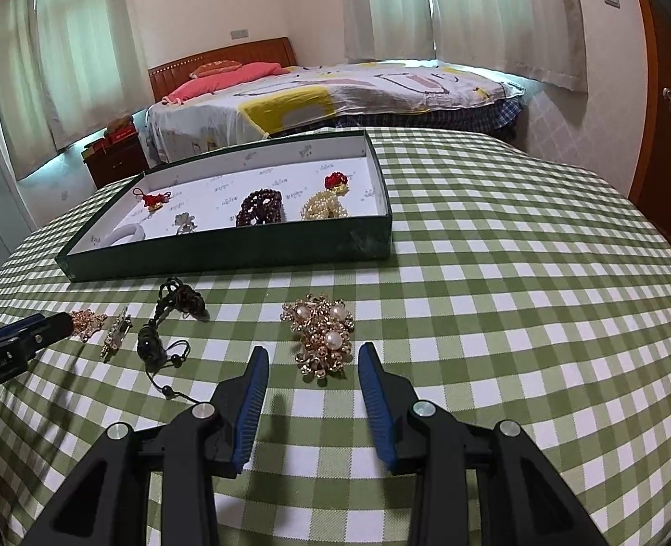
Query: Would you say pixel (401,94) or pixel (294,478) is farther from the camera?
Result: Pixel (401,94)
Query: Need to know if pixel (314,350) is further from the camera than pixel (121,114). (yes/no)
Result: No
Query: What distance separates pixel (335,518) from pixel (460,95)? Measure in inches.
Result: 47.2 inches
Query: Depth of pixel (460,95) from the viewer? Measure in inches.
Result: 34.9 inches
